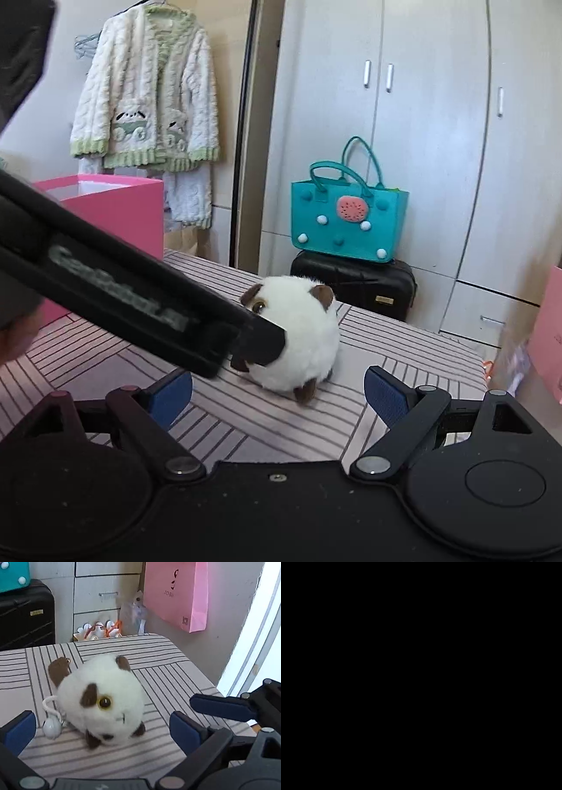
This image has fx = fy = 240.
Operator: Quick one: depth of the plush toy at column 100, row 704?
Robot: approximately 0.170 meters
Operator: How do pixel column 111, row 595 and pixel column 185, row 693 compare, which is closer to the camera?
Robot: pixel column 185, row 693
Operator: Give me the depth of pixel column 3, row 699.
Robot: approximately 0.225 meters
